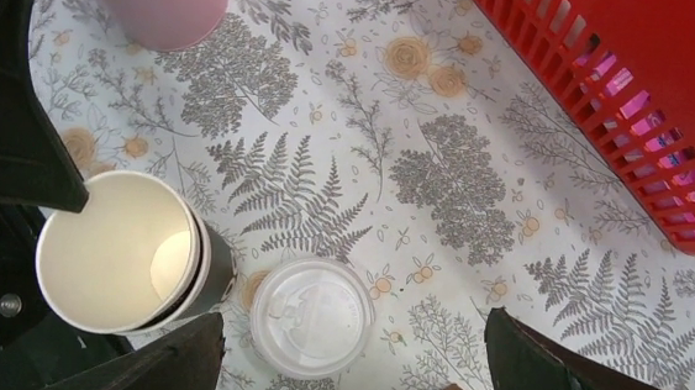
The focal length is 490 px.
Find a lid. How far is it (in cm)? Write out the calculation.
Location: (312, 311)
Endpoints: (291, 376), (330, 261)
Apparent size = sqrt((330 - 291)**2 + (376 - 261)**2) = 121 px
Physical size ~ 9.1 cm
Distance from the camera = focal length * physical size / apparent size = 490 * 9.1 / 121 = 36.9 cm
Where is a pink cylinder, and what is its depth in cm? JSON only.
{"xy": [167, 3], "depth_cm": 37.5}
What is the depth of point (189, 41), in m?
0.424
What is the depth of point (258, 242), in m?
0.407
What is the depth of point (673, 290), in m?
0.385
